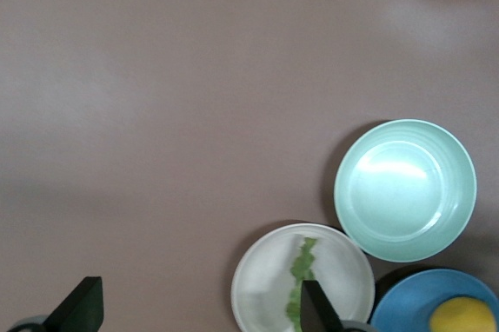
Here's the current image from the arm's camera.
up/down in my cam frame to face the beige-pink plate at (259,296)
Go down.

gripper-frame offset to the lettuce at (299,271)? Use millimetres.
The TCP reaches the lettuce at (299,271) after a tool-frame translation of 117 millimeters to the right, 110 millimeters down and 304 millimeters forward.

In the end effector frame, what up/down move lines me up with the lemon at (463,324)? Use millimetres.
166 millimeters down in the tool frame.

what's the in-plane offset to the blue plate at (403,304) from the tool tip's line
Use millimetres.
It needs 267 millimeters to the right and 159 millimeters down.

